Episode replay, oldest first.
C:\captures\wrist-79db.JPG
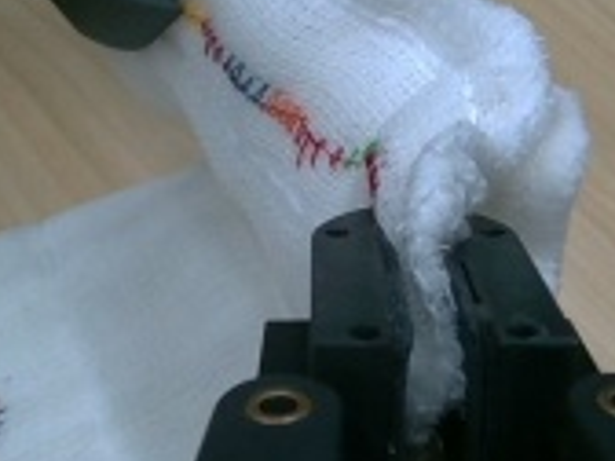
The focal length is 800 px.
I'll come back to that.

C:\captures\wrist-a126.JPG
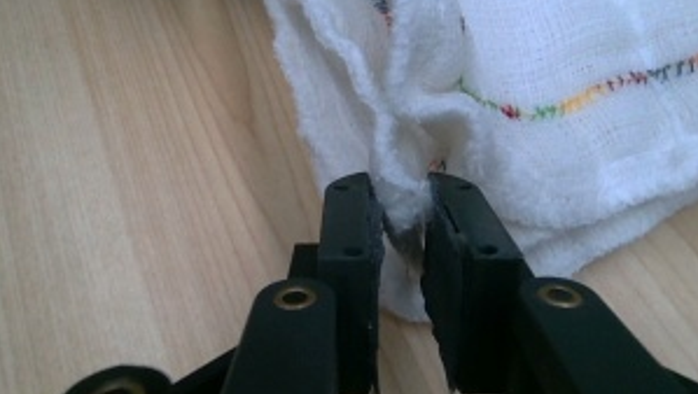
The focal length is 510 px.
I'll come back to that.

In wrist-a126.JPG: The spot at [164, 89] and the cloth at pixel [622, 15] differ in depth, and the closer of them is the cloth at pixel [622, 15].
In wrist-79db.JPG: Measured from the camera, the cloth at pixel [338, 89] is 10cm away.
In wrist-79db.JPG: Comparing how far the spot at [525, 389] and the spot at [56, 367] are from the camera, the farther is the spot at [56, 367].
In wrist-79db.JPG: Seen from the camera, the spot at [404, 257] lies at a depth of 9cm.
